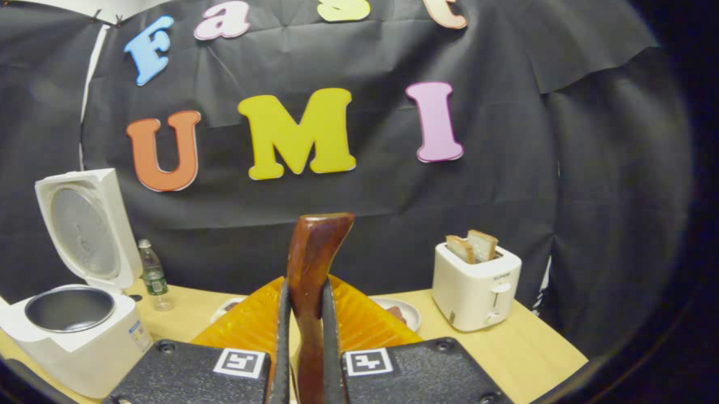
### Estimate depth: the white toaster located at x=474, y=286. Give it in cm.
41.4 cm or so.

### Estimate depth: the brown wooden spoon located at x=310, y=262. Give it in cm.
11.1 cm or so.

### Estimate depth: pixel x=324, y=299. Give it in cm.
11.3 cm or so.

